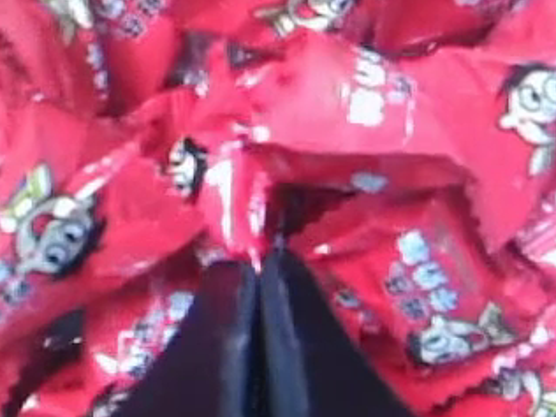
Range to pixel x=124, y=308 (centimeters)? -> 13.3 centimeters, roughly.
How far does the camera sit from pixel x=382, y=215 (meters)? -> It's about 0.122 meters away.
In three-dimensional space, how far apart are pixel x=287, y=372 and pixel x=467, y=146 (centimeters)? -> 4.5 centimeters or so.
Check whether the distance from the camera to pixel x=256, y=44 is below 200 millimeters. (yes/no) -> yes
